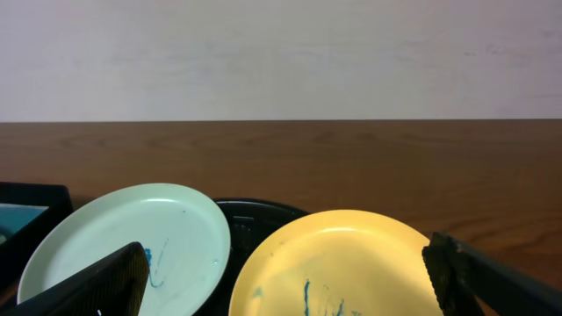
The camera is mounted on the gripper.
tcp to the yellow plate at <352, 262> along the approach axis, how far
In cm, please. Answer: about 12.8 cm
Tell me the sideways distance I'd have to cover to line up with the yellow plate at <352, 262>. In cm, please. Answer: right: 6.8 cm
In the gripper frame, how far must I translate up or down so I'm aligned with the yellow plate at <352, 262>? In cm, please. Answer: down: 12.9 cm
